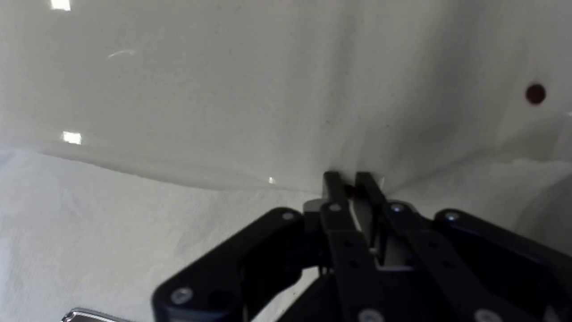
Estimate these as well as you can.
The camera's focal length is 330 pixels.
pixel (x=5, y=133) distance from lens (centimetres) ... 16
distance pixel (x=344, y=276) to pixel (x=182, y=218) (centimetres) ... 12
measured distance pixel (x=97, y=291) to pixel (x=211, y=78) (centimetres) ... 14
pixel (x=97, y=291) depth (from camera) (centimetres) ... 19
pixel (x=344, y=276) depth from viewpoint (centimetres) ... 8
